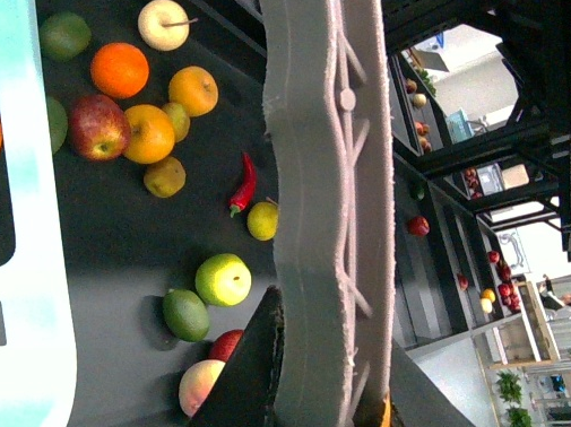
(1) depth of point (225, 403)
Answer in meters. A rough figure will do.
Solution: 0.07
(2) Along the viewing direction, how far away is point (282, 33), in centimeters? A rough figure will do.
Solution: 7
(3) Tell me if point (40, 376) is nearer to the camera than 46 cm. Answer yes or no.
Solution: Yes.
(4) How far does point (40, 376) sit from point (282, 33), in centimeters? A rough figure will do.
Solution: 22
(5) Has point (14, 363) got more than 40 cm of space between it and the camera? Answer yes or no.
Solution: No.
